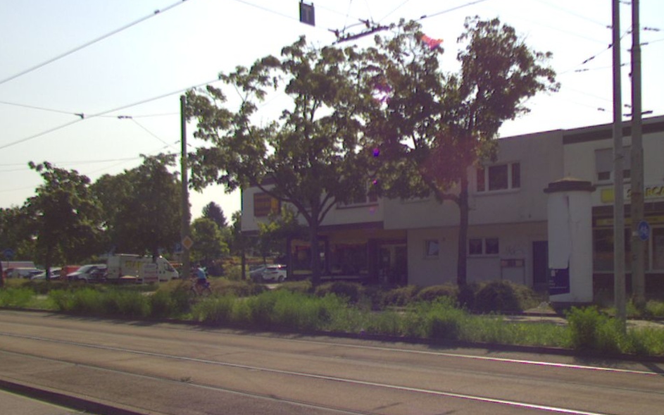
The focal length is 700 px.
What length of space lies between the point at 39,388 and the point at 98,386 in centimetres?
81

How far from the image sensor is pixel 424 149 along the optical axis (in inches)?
1021

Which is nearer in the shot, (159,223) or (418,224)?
(418,224)

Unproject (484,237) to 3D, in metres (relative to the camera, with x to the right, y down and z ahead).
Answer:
(7.58, 1.44, 34.54)

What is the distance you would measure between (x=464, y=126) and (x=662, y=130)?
777cm

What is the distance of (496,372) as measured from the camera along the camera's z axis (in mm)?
9824

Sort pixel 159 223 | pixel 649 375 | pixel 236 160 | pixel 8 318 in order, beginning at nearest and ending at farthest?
pixel 649 375
pixel 8 318
pixel 236 160
pixel 159 223

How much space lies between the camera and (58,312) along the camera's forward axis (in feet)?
78.3

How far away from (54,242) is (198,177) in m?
21.3

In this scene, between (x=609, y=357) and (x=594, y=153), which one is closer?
(x=609, y=357)

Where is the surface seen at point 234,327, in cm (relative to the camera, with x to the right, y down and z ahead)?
(-235, 284, 1705)

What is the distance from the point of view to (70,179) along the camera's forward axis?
50683 millimetres

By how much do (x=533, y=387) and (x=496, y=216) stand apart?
24165 mm

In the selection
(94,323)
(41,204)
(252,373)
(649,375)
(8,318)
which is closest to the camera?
(649,375)

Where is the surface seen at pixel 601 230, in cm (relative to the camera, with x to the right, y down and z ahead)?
(1187, 98, 3048)

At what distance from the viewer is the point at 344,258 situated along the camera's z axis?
41816mm

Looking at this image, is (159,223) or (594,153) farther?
(159,223)

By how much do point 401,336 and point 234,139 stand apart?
21.1m

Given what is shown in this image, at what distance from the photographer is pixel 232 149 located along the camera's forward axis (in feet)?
96.2

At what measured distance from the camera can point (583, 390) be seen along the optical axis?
8.10 metres

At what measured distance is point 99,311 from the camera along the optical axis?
71.7 feet

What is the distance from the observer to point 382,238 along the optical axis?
3936 cm

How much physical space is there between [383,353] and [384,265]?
31378mm
